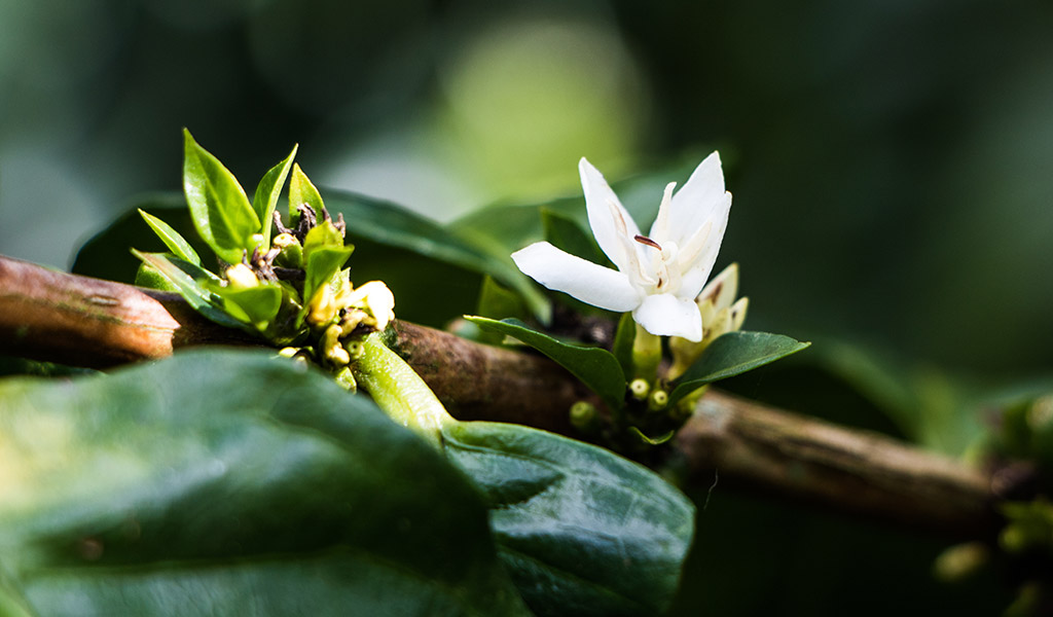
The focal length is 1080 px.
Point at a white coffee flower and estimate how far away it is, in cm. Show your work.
Position in the image: (641, 256)
Opposite edges: (537, 281), (727, 224)
Size in pixels = √((727 − 537)² + (281 − 224)²) = 198 px
Physical size ≈ 2.8 cm
Distance from the camera = focal length × physical size / size in pixels = 1080 × 2.8 / 198 = 15.3 cm
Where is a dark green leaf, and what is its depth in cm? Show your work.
Position in the image: (575, 519)
Opposite edges: (442, 429), (674, 588)
Size in pixels = √((674 − 442)² + (588 − 429)²) = 281 px
Physical size ≈ 3.4 cm
Distance from the camera = focal length × physical size / size in pixels = 1080 × 3.4 / 281 = 13.1 cm
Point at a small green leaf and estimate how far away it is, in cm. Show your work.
Position in the image: (569, 358)
Opposite edges: (466, 316), (623, 388)
Size in pixels = √((623 − 466)² + (388 − 316)²) = 173 px
Physical size ≈ 2.4 cm
Distance from the camera = focal length × physical size / size in pixels = 1080 × 2.4 / 173 = 15.0 cm
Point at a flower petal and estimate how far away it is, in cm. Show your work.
Position in the image: (577, 278)
Opposite edges: (514, 253), (639, 301)
Size in pixels = √((639 − 514)² + (301 − 253)²) = 134 px
Physical size ≈ 1.8 cm
Distance from the camera = focal length × physical size / size in pixels = 1080 × 1.8 / 134 = 14.5 cm
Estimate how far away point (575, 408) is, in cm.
16.5
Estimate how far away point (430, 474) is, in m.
0.116
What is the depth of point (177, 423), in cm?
11.3
